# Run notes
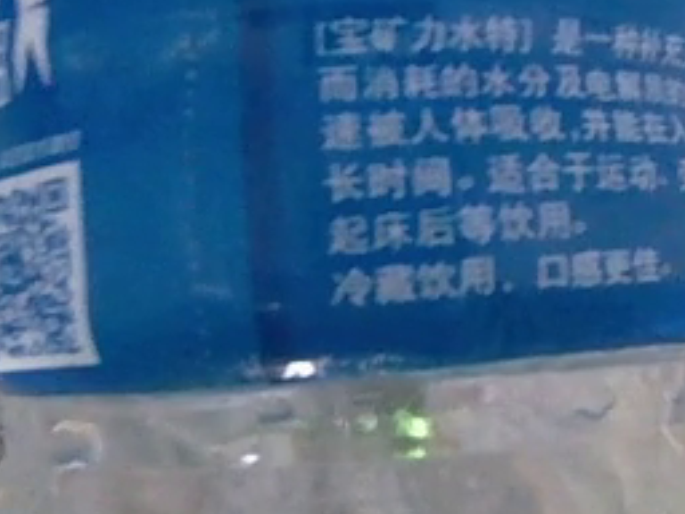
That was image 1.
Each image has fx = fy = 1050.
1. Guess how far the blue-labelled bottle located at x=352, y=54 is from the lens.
6.3 centimetres
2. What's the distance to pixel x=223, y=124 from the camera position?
6.3 centimetres
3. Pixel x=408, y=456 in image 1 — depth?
6.8 centimetres
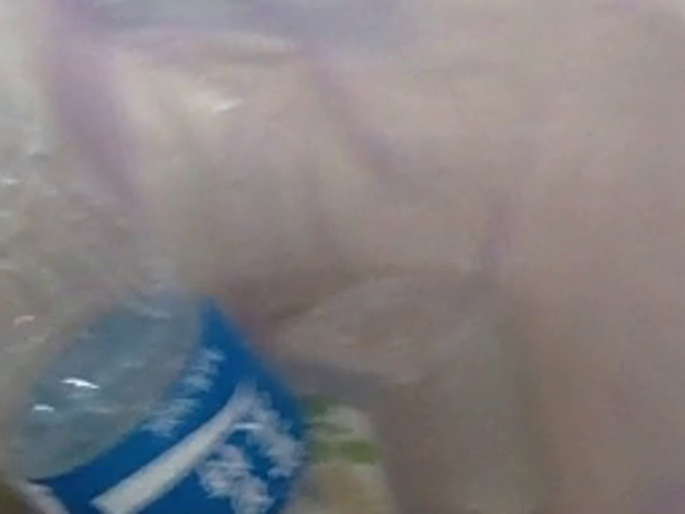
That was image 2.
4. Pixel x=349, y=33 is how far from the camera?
26.9 centimetres
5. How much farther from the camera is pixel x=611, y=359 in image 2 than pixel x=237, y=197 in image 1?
21.7 centimetres
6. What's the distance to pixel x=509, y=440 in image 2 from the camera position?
32.9 centimetres
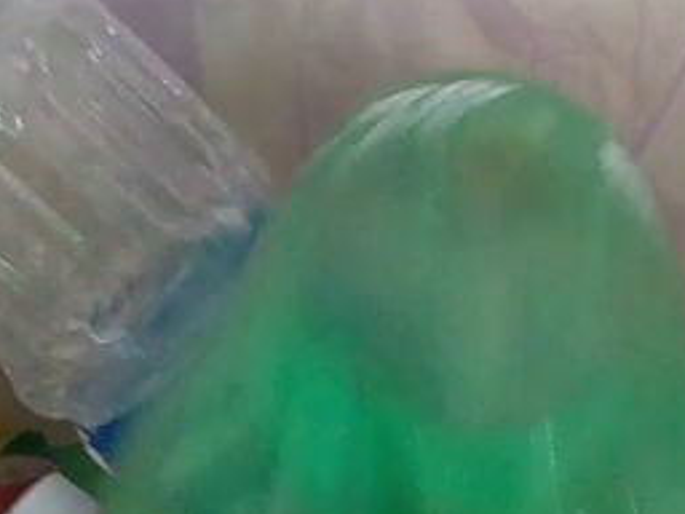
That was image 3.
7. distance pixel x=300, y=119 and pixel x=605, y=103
8.5 centimetres
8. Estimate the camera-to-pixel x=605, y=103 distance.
23.9 centimetres
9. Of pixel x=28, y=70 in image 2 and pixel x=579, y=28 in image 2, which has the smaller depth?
pixel x=579, y=28 in image 2
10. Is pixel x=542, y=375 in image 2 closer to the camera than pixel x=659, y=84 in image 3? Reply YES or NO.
NO
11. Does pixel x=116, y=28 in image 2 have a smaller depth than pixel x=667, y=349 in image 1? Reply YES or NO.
NO
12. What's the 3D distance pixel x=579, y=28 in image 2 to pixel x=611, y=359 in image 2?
9.2 centimetres
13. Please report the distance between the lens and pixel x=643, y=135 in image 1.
6.8 centimetres
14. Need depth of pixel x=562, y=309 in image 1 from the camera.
6.4 centimetres
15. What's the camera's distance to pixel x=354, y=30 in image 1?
6.3 centimetres
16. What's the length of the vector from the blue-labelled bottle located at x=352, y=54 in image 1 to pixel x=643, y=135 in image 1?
2.0 centimetres
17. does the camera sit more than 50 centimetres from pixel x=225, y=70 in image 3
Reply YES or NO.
NO
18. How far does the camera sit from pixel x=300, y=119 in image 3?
28.6 centimetres
